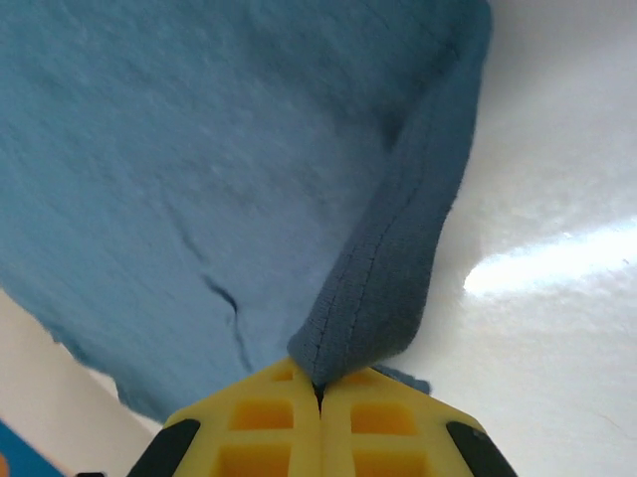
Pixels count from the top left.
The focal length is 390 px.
Which of the two, the surface at x=436, y=43 or the surface at x=192, y=71, is further from the camera? The surface at x=192, y=71
Where along the depth axis is the surface at x=224, y=370, counting from the camera? Give it in centimeters. Approx. 28.9 cm
What's the camera's distance to the surface at x=208, y=423? Give it in centimeters. Approx. 6.2 cm
